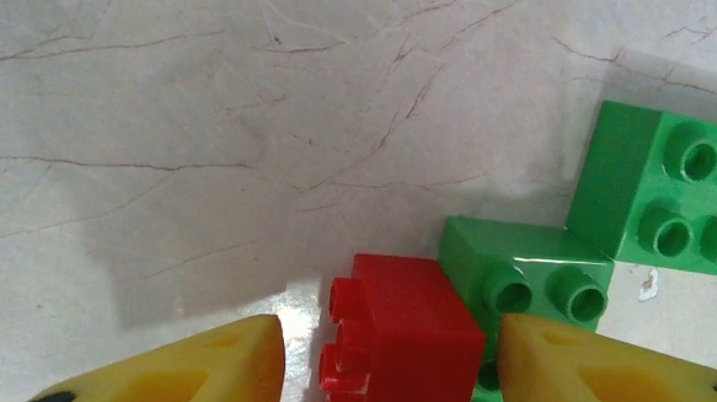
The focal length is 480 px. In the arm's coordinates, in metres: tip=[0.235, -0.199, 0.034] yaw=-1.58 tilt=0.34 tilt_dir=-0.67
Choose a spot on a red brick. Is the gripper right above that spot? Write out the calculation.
Red brick: at (399, 341)
Where the gripper would land: (389, 340)
Gap right in the image ≈ -0.001 m
Gap up in the image ≈ 0.007 m
Image right, in the arm's axes = (cos(yaw), sin(yaw)) = (cos(-1.58), sin(-1.58)) = (-0.009, -1.000)
Image up, in the arm's axes = (-sin(yaw), cos(yaw)) = (1.000, -0.009)
Move = gap right · image right + gap up · image up = -0.001 · (-0.009, -1.000) + 0.007 · (1.000, -0.009) = (0.007, 0.001) m
New position = tip + move = (0.235, -0.199) + (0.007, 0.001) = (0.242, -0.198) m
Distance to move = √(0.007² + 0.001²) = 0.007 m
Lined up (within 0.02 m)? 0.007 < 0.02, so yes
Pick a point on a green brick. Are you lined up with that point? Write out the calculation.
Green brick: at (528, 273)
Where the gripper would land: (389, 340)
Gap right in the image ≈ 0.028 m
Gap up in the image ≈ 0.011 m
Image right, in the arm's axes = (cos(yaw), sin(yaw)) = (cos(-1.58), sin(-1.58)) = (-0.009, -1.000)
Image up, in the arm's axes = (-sin(yaw), cos(yaw)) = (1.000, -0.009)
Move = gap right · image right + gap up · image up = 0.028 · (-0.009, -1.000) + 0.011 · (1.000, -0.009) = (0.011, -0.028) m
New position = tip + move = (0.235, -0.199) + (0.011, -0.028) = (0.246, -0.227) m
Distance to move = √(0.011² + (-0.028)²) = 0.030 m
Lined up (within 0.02 m)? 0.030 ≥ 0.02, so no
